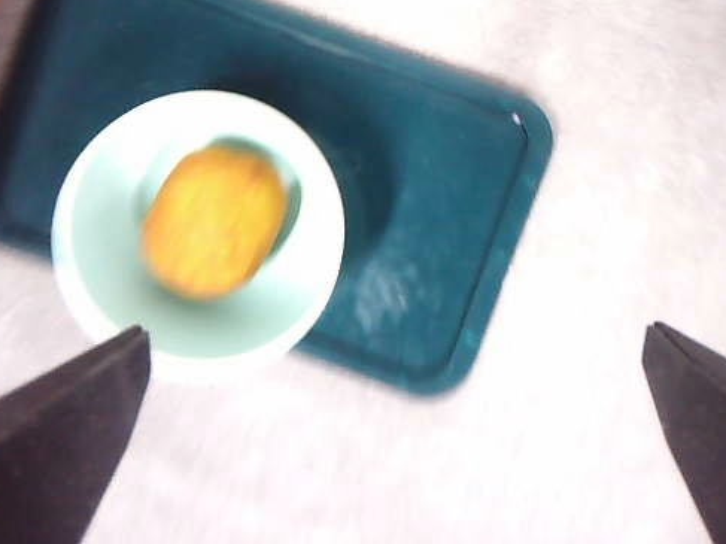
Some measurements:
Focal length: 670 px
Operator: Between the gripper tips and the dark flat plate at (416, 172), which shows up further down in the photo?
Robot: The gripper tips
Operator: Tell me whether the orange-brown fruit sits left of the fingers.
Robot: Yes
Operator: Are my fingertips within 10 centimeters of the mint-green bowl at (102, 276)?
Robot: No
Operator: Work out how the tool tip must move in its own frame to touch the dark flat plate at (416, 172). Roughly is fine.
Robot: Right 1 centimeter, down 4 centimeters, forward 21 centimeters
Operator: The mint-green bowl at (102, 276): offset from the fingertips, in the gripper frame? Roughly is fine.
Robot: Left 13 centimeters, down 7 centimeters, forward 16 centimeters
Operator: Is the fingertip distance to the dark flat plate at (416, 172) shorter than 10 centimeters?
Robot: No
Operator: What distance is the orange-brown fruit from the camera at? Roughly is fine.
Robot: ~29 centimeters
